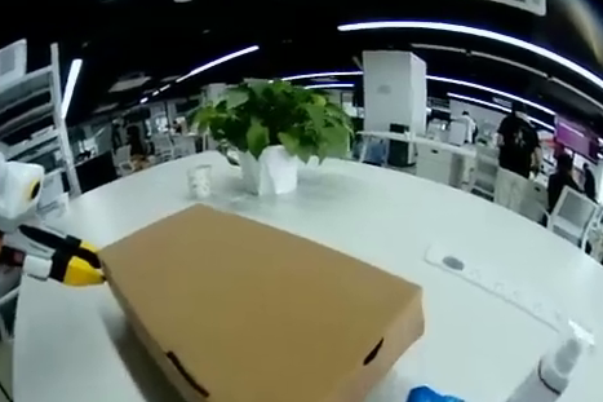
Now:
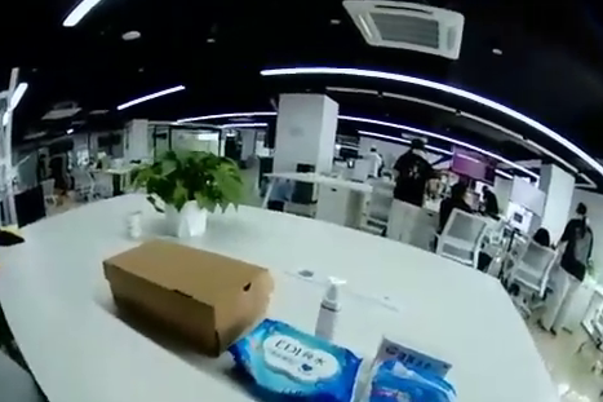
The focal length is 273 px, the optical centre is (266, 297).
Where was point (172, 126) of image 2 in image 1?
hidden
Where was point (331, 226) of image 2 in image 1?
[456, 192]
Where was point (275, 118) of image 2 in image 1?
[361, 76]
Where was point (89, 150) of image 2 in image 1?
[168, 117]
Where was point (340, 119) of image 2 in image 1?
[428, 79]
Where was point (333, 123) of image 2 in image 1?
[422, 82]
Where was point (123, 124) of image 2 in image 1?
[200, 89]
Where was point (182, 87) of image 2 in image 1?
[256, 47]
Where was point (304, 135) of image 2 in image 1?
[393, 93]
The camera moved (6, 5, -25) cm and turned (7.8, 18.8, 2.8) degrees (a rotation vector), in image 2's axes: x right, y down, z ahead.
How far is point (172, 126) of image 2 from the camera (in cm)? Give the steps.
In image 1: hidden, so can't triangulate
Depth by eye ≈ 524.0 cm
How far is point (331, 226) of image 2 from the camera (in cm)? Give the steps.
In image 1: (456, 192)
Lens distortion: too large to triangulate
Depth by eye ≈ 112.5 cm
